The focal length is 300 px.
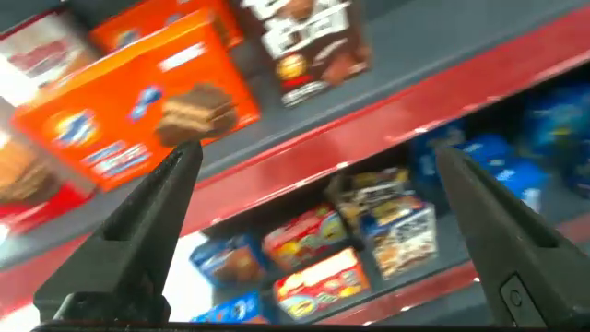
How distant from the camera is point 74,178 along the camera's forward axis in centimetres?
30.0

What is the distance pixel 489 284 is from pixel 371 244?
40.8cm

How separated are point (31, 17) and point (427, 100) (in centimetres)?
47.7

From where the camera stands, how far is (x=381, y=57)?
0.295 m

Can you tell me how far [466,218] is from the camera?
0.104 meters

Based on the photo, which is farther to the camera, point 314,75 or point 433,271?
point 433,271

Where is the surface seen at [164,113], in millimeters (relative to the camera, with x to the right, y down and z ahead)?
(-117, -50, 268)

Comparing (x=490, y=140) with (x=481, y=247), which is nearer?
(x=481, y=247)

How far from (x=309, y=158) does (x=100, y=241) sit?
201mm

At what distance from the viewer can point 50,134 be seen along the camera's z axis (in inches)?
10.11

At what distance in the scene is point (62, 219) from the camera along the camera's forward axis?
1.030ft

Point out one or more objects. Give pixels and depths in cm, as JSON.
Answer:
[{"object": "orange box", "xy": [138, 105], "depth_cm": 25.8}]

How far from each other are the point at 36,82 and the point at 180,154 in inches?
17.63

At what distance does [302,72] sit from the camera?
10.51 inches

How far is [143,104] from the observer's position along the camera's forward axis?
258 millimetres

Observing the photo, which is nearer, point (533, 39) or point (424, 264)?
point (533, 39)

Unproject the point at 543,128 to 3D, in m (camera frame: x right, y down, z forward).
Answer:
(0.411, -0.069, 0.502)

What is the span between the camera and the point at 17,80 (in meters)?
0.404
